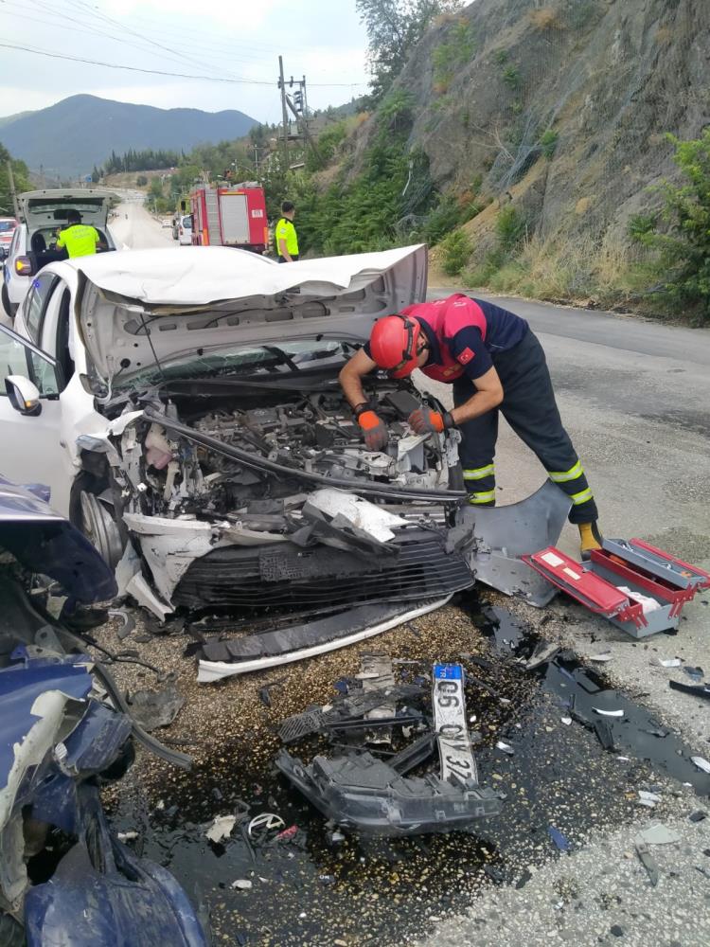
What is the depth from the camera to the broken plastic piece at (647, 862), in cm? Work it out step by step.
Edges: (637, 844), (656, 885)
Physical size across the line of sight ~ 14.2 cm
Size in the image = sqrt((656 - 637)**2 + (885 - 844)**2) = 45 px
Focal length ~ 690 px
Distance from the camera = focal length * physical size / size in the image = 690 * 14.2 / 45 = 217.7 cm
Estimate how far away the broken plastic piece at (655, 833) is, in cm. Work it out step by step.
Edges: (636, 838), (679, 835)
Physical size across the line of sight ~ 14.0 cm
Size in the image = sqrt((679 - 636)**2 + (838 - 835)**2) = 43 px
Distance from the camera = focal length * physical size / size in the image = 690 * 14.0 / 43 = 224.7 cm
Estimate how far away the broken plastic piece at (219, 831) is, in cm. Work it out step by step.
Edges: (229, 814), (217, 844)
Physical size across the line of sight ~ 10.9 cm
Size in the image = sqrt((229 - 217)**2 + (844 - 814)**2) = 32 px
Distance from the camera = focal length * physical size / size in the image = 690 * 10.9 / 32 = 235.0 cm
